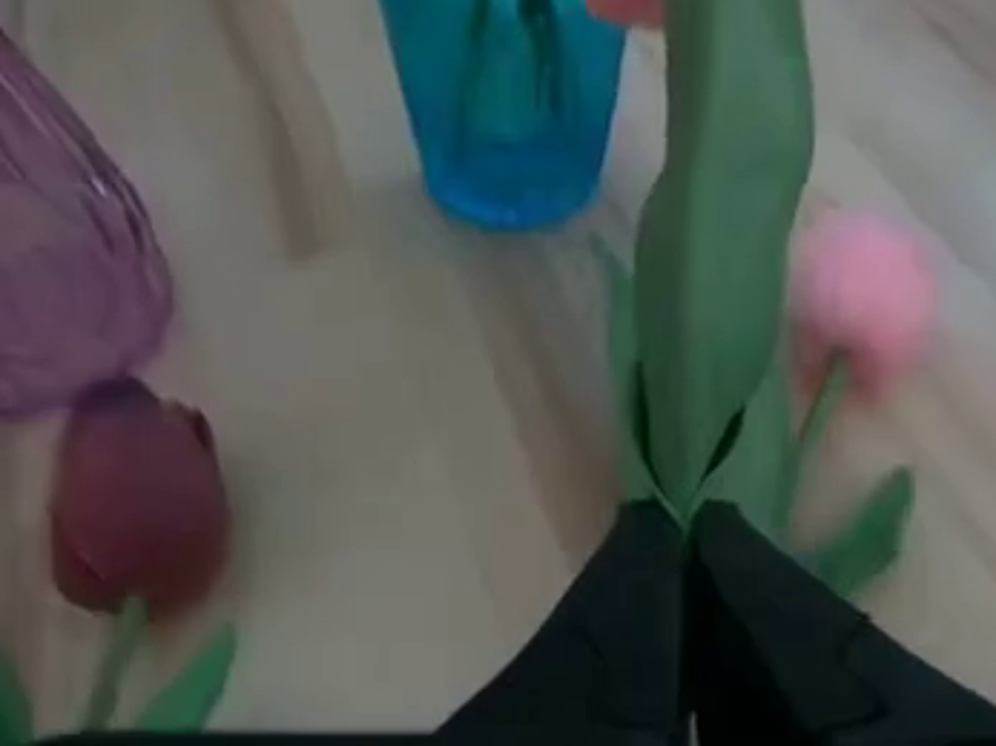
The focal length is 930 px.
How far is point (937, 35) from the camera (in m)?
0.35
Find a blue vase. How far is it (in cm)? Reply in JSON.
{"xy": [506, 53], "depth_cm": 21.9}
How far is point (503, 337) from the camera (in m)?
0.24
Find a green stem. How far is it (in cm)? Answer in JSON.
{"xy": [130, 624], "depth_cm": 18.5}
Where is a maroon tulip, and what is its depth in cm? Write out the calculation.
Location: (142, 497)
Opposite edges: (140, 380), (140, 595)
Apparent span = 595 - 380 = 215 px
Physical span ≈ 4.4 cm
Depth = focal length × physical span / apparent span = 930 × 4.4 / 215 = 19.0 cm
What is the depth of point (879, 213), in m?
0.28
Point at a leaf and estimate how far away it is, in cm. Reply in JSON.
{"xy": [179, 710], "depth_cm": 17.5}
